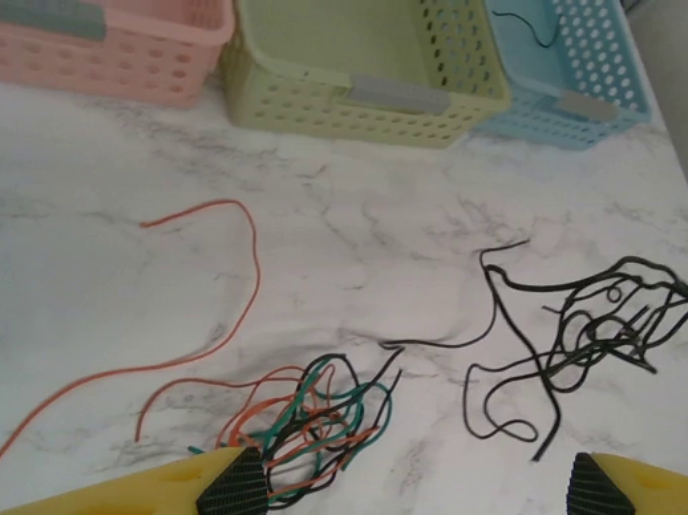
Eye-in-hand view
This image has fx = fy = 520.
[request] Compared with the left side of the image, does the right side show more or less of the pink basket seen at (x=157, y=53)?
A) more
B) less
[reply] B
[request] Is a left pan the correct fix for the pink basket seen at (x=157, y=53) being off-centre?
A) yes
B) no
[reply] A
